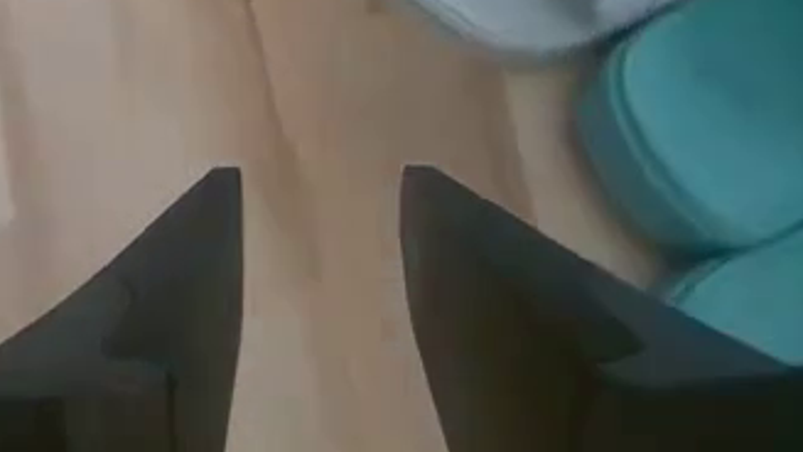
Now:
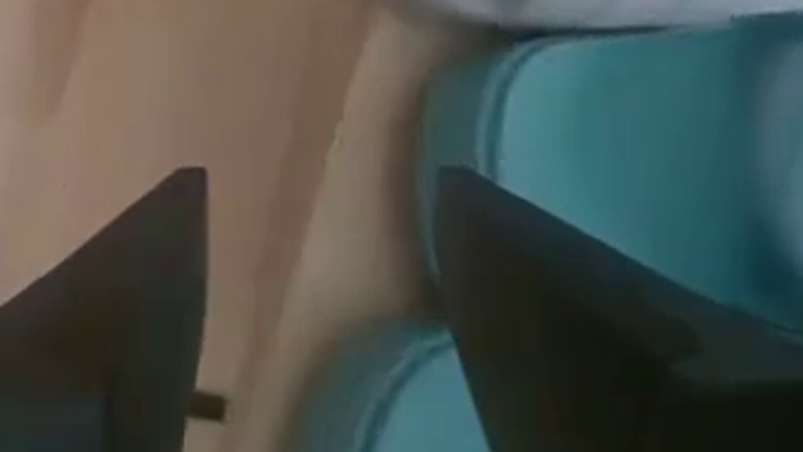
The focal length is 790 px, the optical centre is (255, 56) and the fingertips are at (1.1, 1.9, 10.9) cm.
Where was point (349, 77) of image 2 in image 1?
[513, 131]
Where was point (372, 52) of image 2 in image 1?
[516, 103]
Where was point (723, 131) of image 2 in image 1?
out of view
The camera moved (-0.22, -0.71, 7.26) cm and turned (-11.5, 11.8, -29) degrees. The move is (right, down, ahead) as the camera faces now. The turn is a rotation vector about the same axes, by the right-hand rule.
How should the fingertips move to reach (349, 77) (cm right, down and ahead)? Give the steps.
Match in image 1: (513, 131)
Lens distortion: small
Without the rotation = (513, 131) rotated by (11.5, -11.8, 29) degrees = (320, 49)
Shift in x = 320 - 349 = -29 px
Pixels from centre = 320 - 255 = 65 px
Depth = (focal length · move right - pixels from centre · move ahead) / shift = (790 · (-0.22) - 65 · 7.26) / (-29) = (-173.8 - 471.9) / (-29) = -645.7 / (-29) = 22.3 cm
Right of the camera = (x - centre x) · depth / focal length = (349 - 255) · 22.3 / 790 = 2.7 cm
Down from the camera = (y - centre y) · depth / focal length = (77 - 56) · 22.3 / 790 = 0.6 cm
Offset = (right, down, depth) - fingertips = (2.7, 0.6, 22.3) - (1.1, 1.9, 10.9) = (1.6, -1.3, 11.4) cm
Is that point where the fingertips would close? no
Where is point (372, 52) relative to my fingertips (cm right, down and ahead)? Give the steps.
Match in image 1: (516, 103)
Lens distortion: small
Without the rotation = (516, 103) rotated by (11.5, -11.8, 29) degrees = (336, 27)
Shift in x = 336 - 372 = -36 px
Pixels from centre = 336 - 255 = 81 px
Depth = (focal length · move right - pixels from centre · move ahead) / shift = (790 · (-0.22) - 81 · 7.26) / (-36) = (-173.8 - 588.06) / (-36) = -761.86 / (-36) = 21.2 cm
Right of the camera = (x - centre x) · depth / focal length = (372 - 255) · 21.2 / 790 = 3.1 cm
Down from the camera = (y - centre y) · depth / focal length = (52 - 56) · 21.2 / 790 = -0.1 cm
Offset = (right, down, depth) - fingertips = (3.1, -0.1, 21.2) - (1.1, 1.9, 10.9) = (2.0, -2.0, 10.3) cm
Is that point where the fingertips would close? no
